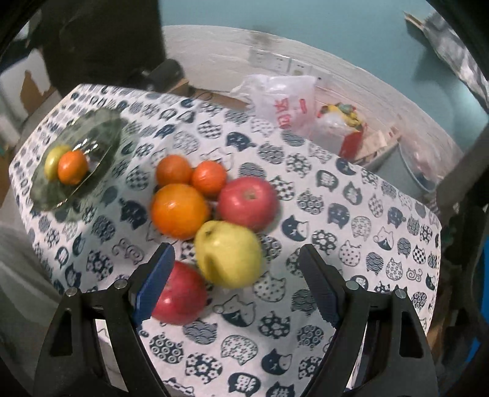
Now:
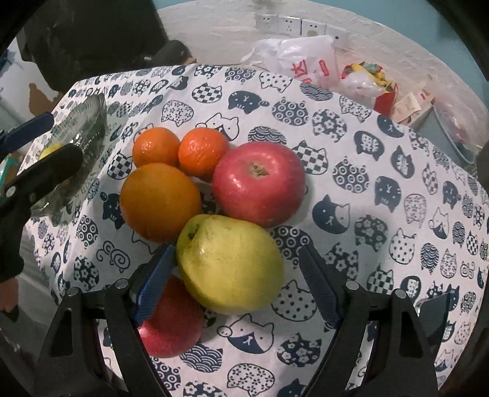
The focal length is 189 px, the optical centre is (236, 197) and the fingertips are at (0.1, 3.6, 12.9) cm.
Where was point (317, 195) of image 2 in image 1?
[285, 214]
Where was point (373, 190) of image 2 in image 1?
[327, 212]
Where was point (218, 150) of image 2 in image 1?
[221, 179]
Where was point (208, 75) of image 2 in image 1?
[211, 114]
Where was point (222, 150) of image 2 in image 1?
[224, 179]
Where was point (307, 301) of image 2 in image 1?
[278, 287]
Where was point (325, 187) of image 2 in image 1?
[291, 209]
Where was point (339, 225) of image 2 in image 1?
[300, 235]
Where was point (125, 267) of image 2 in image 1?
[139, 260]
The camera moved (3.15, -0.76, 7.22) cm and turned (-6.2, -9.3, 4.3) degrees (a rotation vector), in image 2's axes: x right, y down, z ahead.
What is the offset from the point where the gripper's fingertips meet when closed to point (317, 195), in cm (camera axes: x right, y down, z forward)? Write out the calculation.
Same point in image 1: (285, 214)
Lens distortion: small
With the camera's turn undone = (285, 214) rotated by (6.2, 9.3, -4.3) degrees = (320, 189)
Shift in y = 189 − 195 = -6 px, too small to triangulate
Depth by eye ≈ 16.8 cm
Right of the camera ≈ 7.7 cm
Down from the camera ≈ -0.2 cm
From the fingertips = (right, down, depth) − fingertips = (7.7, -0.2, 16.8) − (0.1, 3.6, 12.9) = (7.6, -3.8, 3.9) cm
If I closed now, would that point be between the fingertips? no
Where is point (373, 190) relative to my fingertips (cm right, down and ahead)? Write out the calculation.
Same point in image 1: (327, 212)
Lens distortion: too large to triangulate
Depth by eye ≈ 15.6 cm
Right of the camera ≈ 14.1 cm
Down from the camera ≈ -0.8 cm
From the fingertips = (right, down, depth) − fingertips = (14.1, -0.8, 15.6) − (0.1, 3.6, 12.9) = (14.0, -4.4, 2.7) cm
If I closed now, would that point be between the fingertips? no
